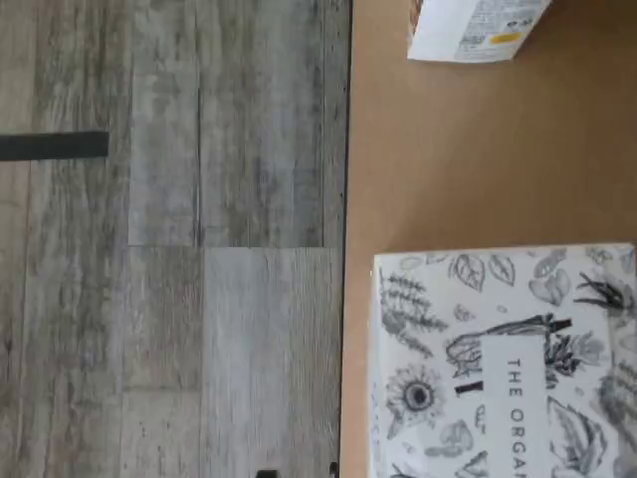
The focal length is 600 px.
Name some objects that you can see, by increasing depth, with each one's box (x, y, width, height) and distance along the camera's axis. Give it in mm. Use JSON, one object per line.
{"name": "white floral box", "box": [368, 244, 269, 234], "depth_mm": 143}
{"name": "black tape strip", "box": [0, 130, 109, 31], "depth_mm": 420}

